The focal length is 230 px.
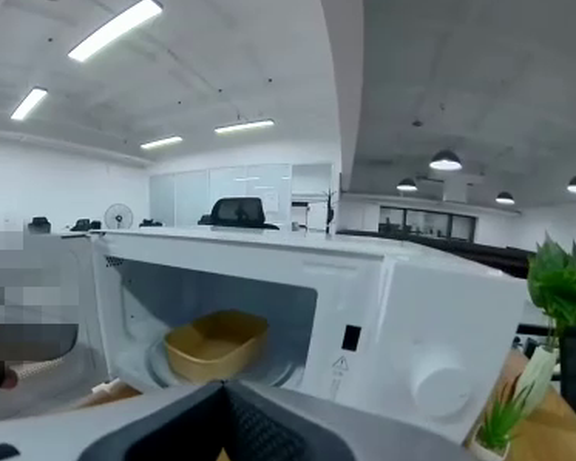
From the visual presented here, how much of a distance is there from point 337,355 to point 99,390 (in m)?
0.350

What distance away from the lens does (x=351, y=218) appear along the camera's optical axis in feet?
24.184

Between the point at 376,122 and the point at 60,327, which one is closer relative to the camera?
the point at 60,327

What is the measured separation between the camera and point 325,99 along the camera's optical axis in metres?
4.625

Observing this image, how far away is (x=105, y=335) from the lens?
0.244 metres

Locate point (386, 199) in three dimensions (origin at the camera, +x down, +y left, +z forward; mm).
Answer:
(-949, -2962, 7089)

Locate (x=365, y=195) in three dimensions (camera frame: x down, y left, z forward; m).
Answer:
(-1.085, -2.339, 7.228)

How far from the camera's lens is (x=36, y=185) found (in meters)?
3.015

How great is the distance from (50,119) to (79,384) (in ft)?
19.122

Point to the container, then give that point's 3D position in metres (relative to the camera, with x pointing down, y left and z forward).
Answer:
[213,343], at (0.200, 0.125, 0.365)

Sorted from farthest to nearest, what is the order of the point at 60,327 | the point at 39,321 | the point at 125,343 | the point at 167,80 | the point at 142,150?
the point at 142,150, the point at 167,80, the point at 125,343, the point at 60,327, the point at 39,321

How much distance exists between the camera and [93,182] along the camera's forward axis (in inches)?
171.35

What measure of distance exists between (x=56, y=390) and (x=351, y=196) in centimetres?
761.2

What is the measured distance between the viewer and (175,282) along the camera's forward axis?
418 mm

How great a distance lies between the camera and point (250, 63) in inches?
136.48

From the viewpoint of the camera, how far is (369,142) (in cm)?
555.5

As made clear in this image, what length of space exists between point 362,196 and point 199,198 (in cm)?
476.3
